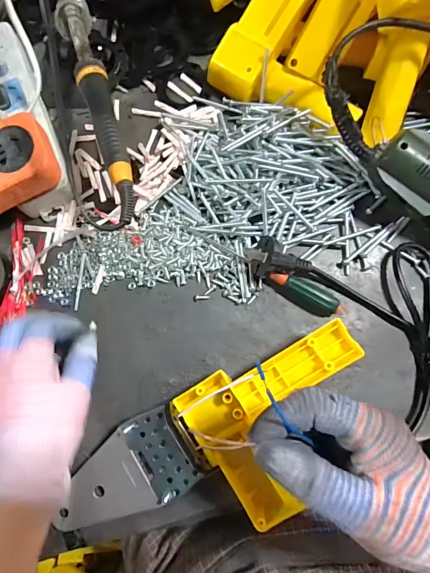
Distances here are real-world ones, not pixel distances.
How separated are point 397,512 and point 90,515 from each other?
0.743 ft

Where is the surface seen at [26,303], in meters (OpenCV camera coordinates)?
(-0.178, 0.016, 0.323)

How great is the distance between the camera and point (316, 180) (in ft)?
1.096

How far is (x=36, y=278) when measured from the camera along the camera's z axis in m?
0.331

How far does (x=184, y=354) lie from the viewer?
0.323m

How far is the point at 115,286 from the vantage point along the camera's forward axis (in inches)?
13.08

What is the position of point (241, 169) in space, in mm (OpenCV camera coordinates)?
(21, -104, 330)

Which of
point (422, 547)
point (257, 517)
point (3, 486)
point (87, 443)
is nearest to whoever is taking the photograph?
point (422, 547)

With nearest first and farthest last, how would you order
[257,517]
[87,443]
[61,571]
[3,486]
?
[3,486]
[257,517]
[87,443]
[61,571]

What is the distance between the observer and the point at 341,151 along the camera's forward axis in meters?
0.341

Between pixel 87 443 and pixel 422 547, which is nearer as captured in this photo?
pixel 422 547

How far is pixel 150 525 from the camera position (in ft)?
0.969

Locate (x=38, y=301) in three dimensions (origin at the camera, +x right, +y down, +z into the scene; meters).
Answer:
(-0.169, 0.015, 0.328)

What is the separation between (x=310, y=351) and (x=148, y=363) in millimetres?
138

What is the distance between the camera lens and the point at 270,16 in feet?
1.105

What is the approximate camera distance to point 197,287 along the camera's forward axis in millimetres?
333

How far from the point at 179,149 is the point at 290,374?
8.95 inches

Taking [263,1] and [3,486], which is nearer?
[3,486]

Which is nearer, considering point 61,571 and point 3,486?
point 3,486

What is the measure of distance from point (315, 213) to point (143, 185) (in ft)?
0.530

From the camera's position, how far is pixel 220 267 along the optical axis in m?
0.336

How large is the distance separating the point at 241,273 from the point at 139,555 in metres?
0.378

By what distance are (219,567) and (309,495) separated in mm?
223
